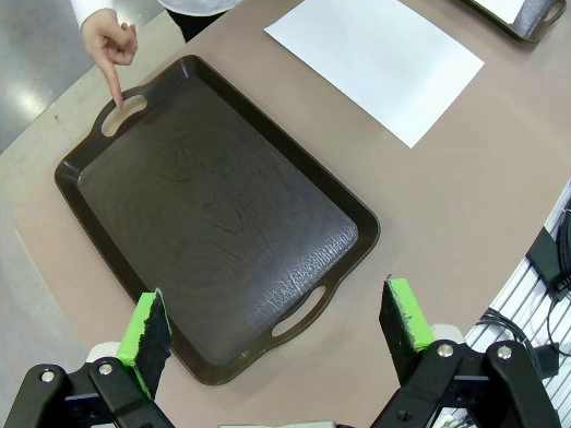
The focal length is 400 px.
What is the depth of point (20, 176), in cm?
162.3
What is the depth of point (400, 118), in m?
0.528
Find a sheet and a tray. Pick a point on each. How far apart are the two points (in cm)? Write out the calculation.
Sheet: at (384, 56), depth: about 56.7 cm
Tray: at (202, 204), depth: about 52.0 cm
Difference across the image: about 34.8 cm
Depth difference = 56.7 - 52.0 = 4.7 cm
Distance = sqrt(difference across the image^2 + depth difference^2) = sqrt(34.8^2 + 4.7^2) = 35.1 cm
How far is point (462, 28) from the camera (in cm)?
56.9
